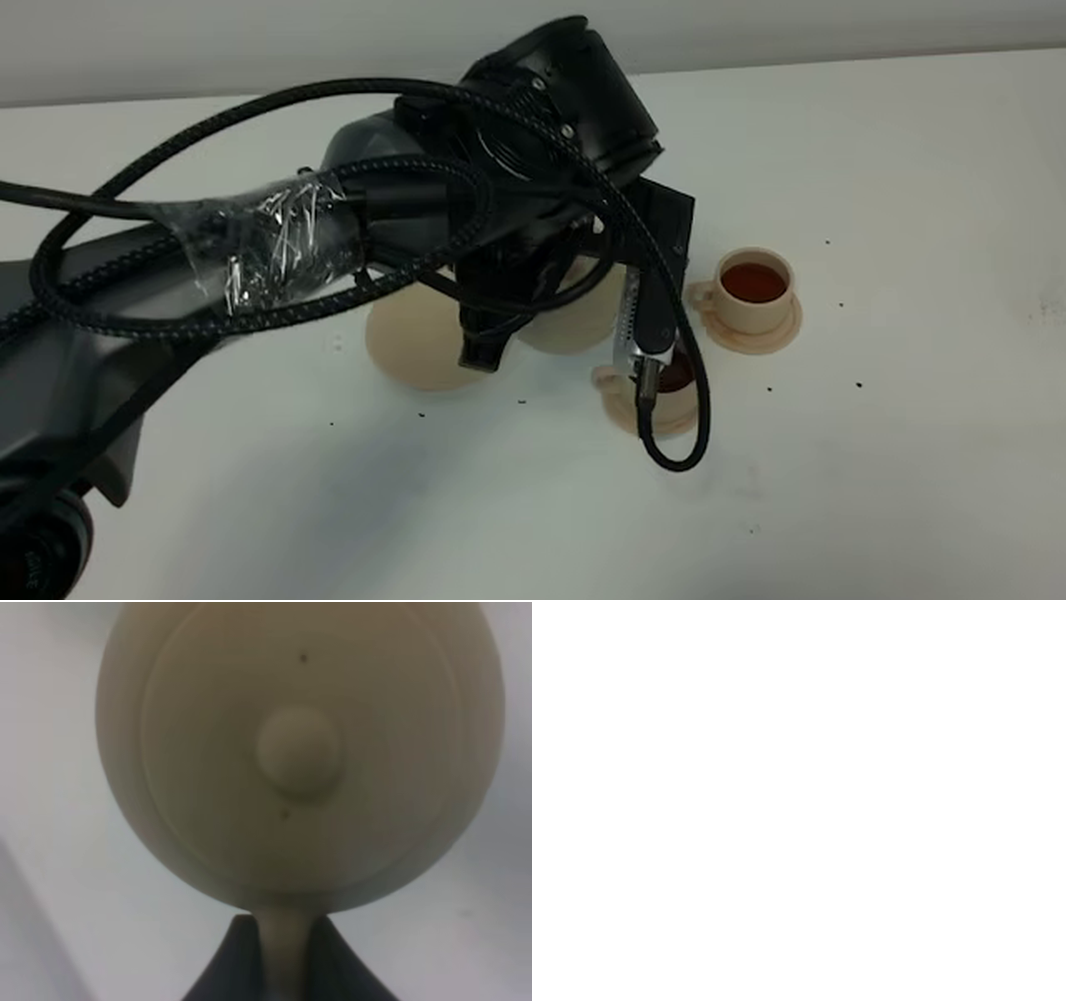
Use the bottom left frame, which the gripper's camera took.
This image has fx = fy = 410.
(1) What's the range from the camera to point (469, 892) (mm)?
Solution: 254 millimeters
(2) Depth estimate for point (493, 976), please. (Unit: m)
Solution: 0.297 meters
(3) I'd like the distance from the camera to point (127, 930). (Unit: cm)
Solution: 39.3 centimeters
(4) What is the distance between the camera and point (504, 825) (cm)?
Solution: 21.1 centimeters
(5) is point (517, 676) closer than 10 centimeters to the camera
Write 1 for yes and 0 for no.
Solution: 0
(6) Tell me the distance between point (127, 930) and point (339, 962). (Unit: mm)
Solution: 354 millimeters
